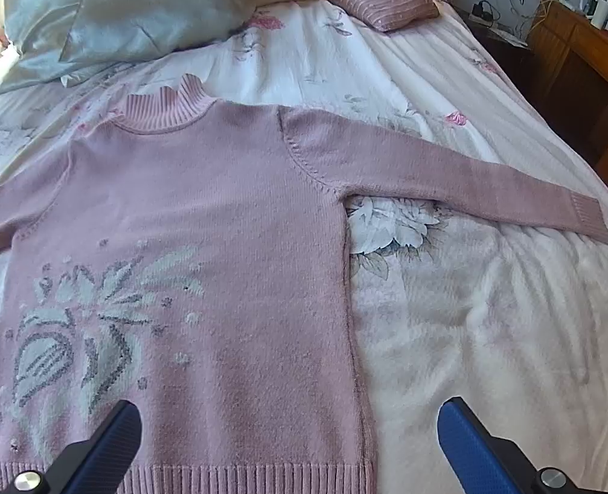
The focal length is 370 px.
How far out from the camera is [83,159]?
0.49m

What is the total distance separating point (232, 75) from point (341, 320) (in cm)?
52.1

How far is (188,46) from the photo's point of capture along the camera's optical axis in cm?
72.9

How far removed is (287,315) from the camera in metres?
0.36

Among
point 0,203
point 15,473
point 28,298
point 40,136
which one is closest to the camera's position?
point 15,473

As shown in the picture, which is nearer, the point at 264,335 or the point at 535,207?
the point at 264,335

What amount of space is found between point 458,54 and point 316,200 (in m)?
0.76

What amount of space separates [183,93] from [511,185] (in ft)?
1.79

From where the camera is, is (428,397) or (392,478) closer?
(392,478)

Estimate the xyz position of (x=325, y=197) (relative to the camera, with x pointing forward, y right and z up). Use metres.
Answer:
(0.451, 0.027, 0.061)

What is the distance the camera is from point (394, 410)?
317 mm

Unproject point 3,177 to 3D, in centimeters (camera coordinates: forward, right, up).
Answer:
(46.3, -49.8, 13.7)

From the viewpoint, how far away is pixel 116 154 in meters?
0.49

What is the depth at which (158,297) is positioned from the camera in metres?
0.36

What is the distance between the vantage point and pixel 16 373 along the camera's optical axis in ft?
0.98

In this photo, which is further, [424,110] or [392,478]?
[424,110]

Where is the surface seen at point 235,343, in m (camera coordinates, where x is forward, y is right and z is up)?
(0.341, -0.065, -0.091)

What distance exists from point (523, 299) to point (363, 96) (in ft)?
1.44

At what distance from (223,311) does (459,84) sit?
0.74 m

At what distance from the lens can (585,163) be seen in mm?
616

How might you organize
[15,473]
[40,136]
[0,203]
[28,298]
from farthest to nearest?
[40,136] → [0,203] → [28,298] → [15,473]

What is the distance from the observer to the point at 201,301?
1.191 feet

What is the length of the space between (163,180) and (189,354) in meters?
0.25
